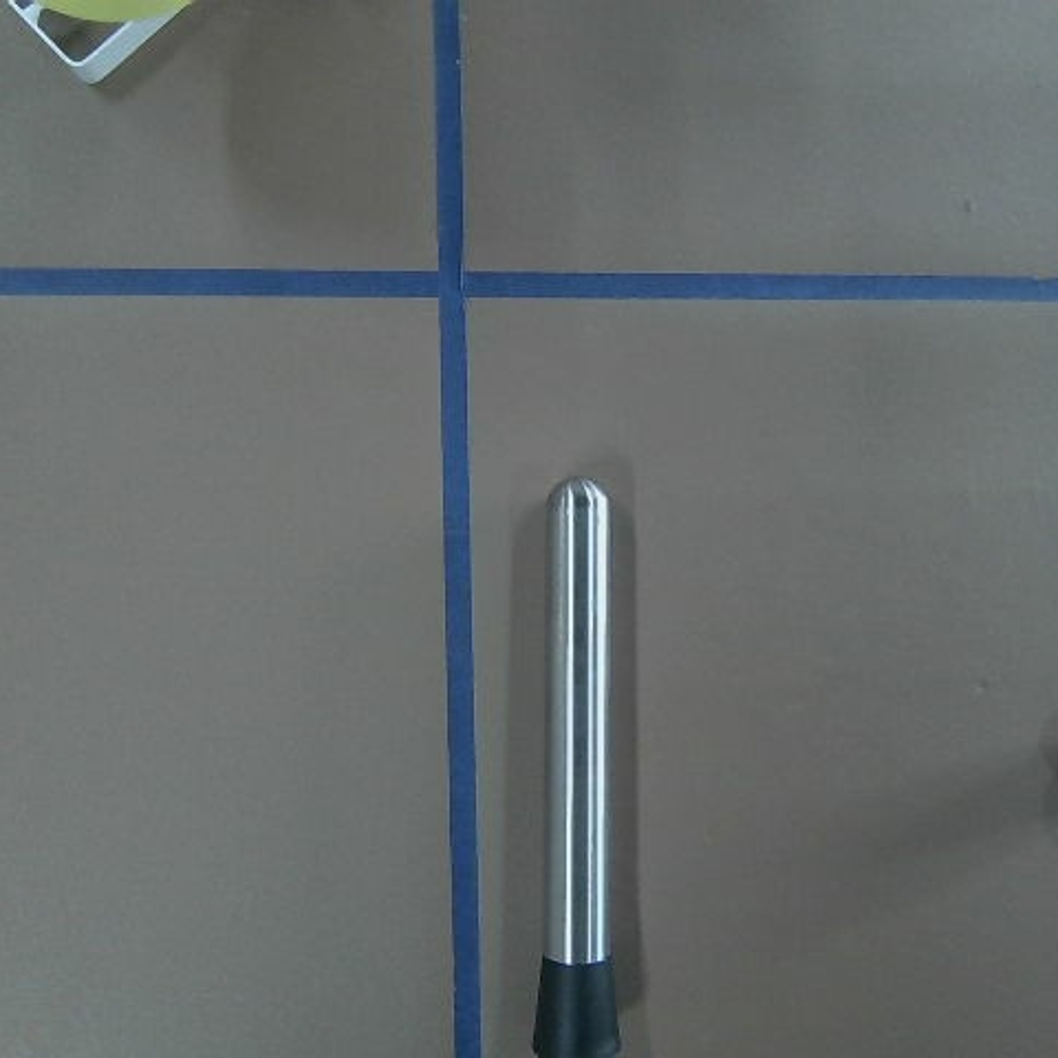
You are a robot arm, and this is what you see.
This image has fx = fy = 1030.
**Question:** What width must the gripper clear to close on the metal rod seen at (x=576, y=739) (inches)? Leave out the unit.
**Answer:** 0.8

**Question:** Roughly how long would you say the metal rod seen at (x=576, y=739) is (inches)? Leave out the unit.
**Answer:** 6.8

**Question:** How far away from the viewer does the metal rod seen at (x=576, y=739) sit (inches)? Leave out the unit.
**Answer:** 14.6

